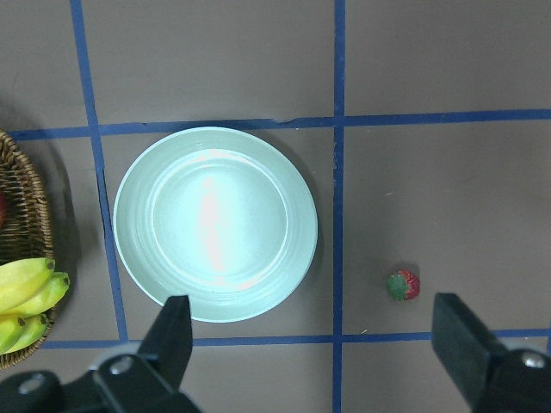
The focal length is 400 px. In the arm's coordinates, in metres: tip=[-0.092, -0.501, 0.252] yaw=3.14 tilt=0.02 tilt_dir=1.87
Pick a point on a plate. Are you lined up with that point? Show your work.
Plate: at (215, 219)
Spot straight below the gripper: (297, 189)
Error right in the image: about -0.084 m
Error up in the image: about -0.032 m
Image right, in the arm's axes = (cos(yaw), sin(yaw)) = (cos(3.14), sin(3.14)) = (-1.000, 0.002)
Image up, in the arm's axes = (-sin(yaw), cos(yaw)) = (-0.002, -1.000)
Move = error right * image right + error up * image up = -0.084 * (-1.000, 0.002) + (-0.032) * (-0.002, -1.000) = (0.084, 0.032) m
Goal = tip + move = (-0.092, -0.501) + (0.084, 0.032) = (-0.008, -0.469) m
Distance to move = sqrt(0.084^2 + 0.032^2) = 0.090 m
Lined up (within 0.02 m)? 0.090 >= 0.02, so no
